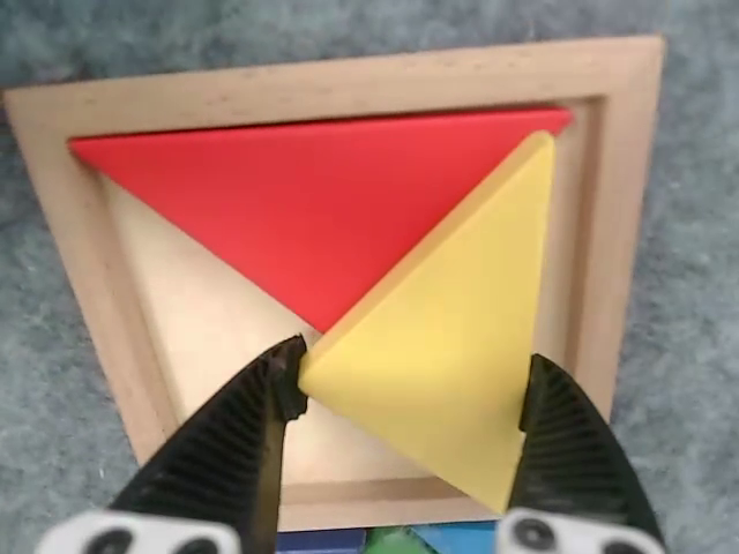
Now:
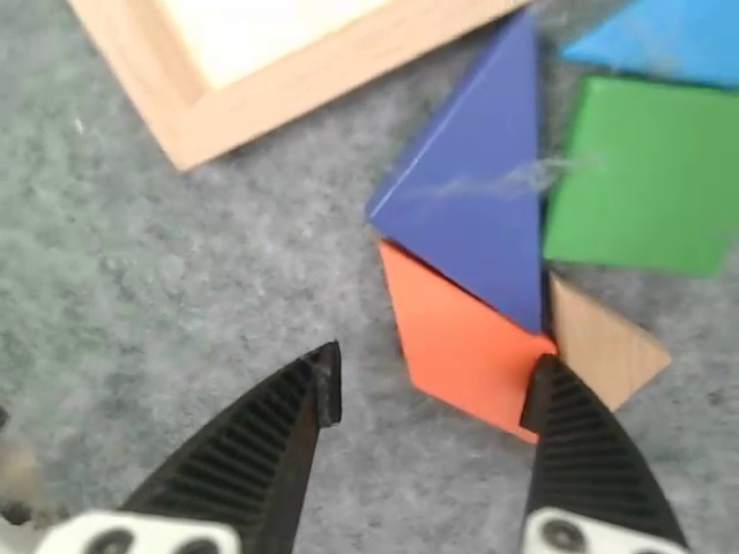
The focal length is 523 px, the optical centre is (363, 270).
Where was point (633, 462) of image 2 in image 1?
on the gripper
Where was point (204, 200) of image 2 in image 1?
hidden
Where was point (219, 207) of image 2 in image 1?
hidden
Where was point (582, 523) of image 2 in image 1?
on the gripper
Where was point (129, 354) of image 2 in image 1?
out of view
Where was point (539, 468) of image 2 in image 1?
on the gripper
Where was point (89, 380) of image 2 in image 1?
out of view
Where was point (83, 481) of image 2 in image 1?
out of view
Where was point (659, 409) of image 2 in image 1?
out of view
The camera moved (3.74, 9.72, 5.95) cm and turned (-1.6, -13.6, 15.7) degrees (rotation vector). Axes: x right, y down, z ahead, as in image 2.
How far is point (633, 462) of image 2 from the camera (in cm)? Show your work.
Match in image 1: it moves with the camera, so can't triangulate
Depth by eye ~ 8.6 cm
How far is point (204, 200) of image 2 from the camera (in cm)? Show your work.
Match in image 1: hidden, so can't triangulate
Depth by eye ~ 11.3 cm
